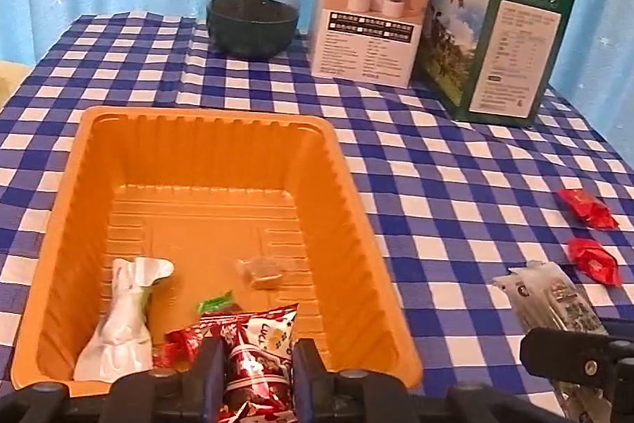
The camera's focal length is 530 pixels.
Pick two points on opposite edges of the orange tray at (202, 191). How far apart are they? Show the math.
Physical span ≈ 21.6 cm
Edge pixels: (40, 252), (375, 244)
Apparent span = √((375 - 40)² + (252 - 244)²) = 335 px
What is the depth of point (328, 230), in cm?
39.3
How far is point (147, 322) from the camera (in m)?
0.35
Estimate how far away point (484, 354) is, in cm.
36.1
